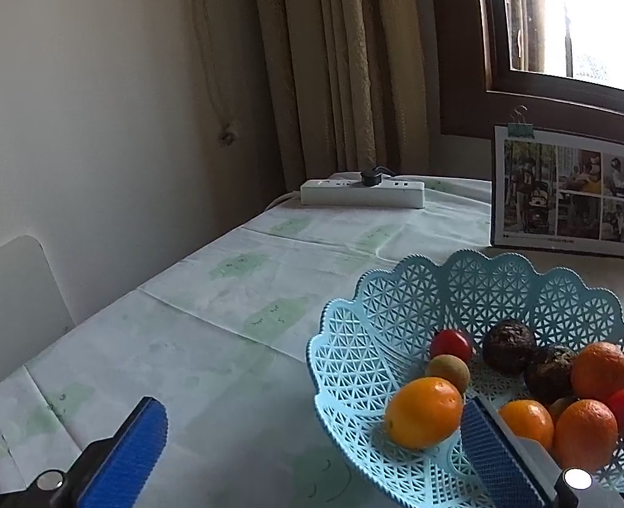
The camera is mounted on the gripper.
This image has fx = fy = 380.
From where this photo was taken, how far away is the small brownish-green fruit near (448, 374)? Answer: ~8.0 in
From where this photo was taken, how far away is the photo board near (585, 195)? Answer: ~14.2 in
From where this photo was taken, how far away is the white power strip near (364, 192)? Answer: ~21.5 in
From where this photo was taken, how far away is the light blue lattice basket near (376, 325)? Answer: ~9.7 in
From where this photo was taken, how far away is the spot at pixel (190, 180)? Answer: ~30.5 in
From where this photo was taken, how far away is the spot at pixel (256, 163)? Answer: ~36.1 in
